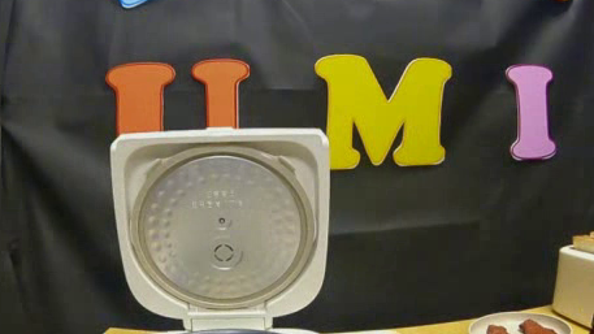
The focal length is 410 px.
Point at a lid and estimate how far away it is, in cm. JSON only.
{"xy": [222, 189], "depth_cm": 41.0}
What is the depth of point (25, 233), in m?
0.809
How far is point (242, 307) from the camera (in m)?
0.441
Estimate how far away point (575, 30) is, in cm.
81.5
